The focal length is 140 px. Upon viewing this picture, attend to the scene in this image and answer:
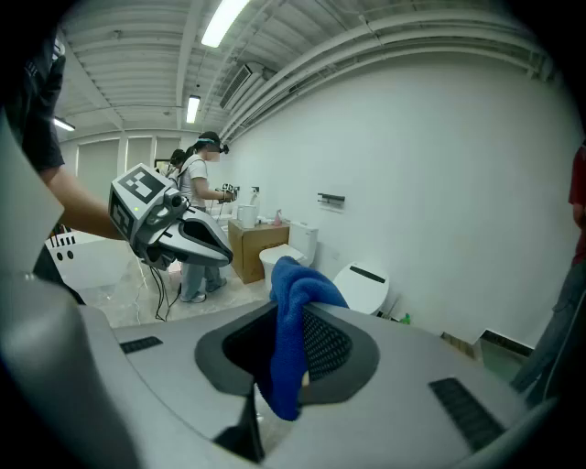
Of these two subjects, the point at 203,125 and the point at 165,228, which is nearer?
the point at 165,228

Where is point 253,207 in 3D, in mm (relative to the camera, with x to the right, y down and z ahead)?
(-425, -295, 1469)

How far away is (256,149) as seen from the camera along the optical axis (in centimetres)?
264.8

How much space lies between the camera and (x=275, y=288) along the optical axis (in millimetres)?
108

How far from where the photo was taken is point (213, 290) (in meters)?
1.360

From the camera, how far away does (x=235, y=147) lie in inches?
141.59

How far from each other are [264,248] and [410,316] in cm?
169.1

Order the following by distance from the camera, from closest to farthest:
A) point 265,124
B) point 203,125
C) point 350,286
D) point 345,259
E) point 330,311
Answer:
1. point 330,311
2. point 350,286
3. point 345,259
4. point 265,124
5. point 203,125

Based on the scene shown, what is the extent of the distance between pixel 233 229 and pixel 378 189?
1600 mm

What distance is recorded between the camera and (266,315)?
0.083m

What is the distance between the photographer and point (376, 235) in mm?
1178

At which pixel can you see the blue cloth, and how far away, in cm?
(292, 317), 9.0 cm

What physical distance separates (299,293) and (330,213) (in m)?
1.545

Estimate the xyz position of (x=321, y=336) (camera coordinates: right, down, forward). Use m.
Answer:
(0.018, 0.062, 0.072)

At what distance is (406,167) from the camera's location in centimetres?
89.0

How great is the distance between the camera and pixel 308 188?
1.750 metres

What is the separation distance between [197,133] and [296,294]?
537.1 centimetres

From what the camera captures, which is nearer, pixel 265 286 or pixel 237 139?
pixel 265 286
